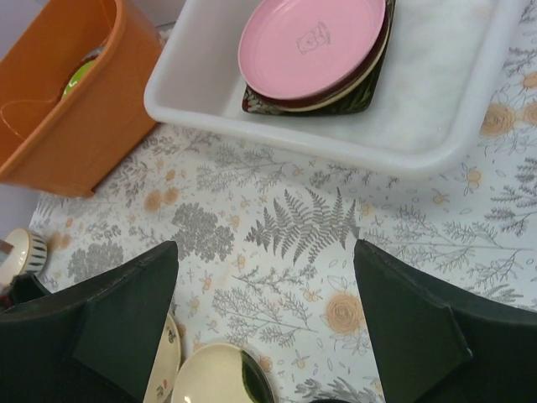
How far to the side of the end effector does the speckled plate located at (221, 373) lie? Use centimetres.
Left by 5.9cm
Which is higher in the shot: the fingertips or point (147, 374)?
The fingertips
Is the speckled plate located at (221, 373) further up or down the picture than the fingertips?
Down
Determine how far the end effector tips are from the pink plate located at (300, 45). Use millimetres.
Approximately 380mm
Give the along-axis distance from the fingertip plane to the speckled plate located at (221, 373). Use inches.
Approximately 0.9in
